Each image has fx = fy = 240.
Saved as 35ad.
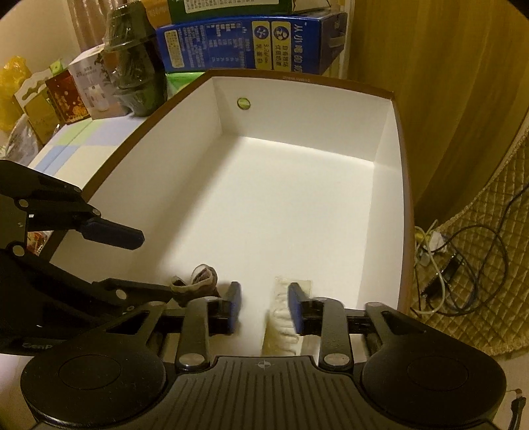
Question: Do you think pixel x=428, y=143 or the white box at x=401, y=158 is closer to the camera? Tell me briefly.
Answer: It looks like the white box at x=401, y=158 is nearer.

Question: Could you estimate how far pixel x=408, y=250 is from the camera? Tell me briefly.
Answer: Looks like 12.7 cm.

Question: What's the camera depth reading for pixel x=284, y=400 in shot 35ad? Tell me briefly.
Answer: Around 4.4 cm.

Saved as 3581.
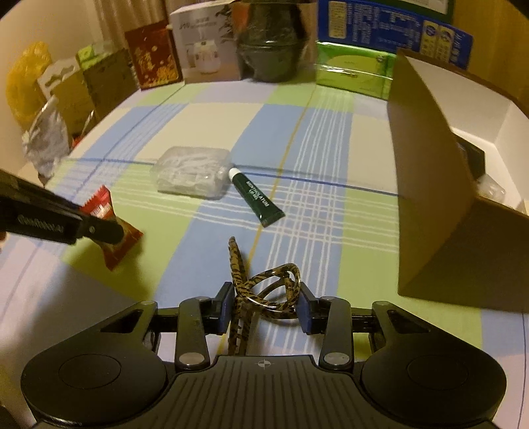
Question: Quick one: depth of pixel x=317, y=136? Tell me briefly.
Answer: The depth is 30.8 cm.

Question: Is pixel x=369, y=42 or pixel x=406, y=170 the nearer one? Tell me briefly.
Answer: Looks like pixel x=406, y=170.

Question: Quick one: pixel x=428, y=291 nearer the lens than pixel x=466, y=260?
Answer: nope

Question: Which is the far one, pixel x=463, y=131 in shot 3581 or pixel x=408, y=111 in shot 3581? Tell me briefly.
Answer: My answer is pixel x=463, y=131 in shot 3581.

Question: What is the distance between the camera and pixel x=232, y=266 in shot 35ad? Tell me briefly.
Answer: The camera is 25.0 cm from pixel x=232, y=266 in shot 35ad.

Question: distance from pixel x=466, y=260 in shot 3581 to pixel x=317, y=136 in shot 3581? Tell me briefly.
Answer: They're about 24.7 cm apart.

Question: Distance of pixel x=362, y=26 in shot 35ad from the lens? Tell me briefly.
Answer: Estimated at 33.6 cm.

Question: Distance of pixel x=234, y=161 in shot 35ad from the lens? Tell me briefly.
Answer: The camera is 33.7 cm from pixel x=234, y=161 in shot 35ad.

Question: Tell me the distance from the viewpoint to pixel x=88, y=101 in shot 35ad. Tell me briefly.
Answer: Roughly 44.0 cm.

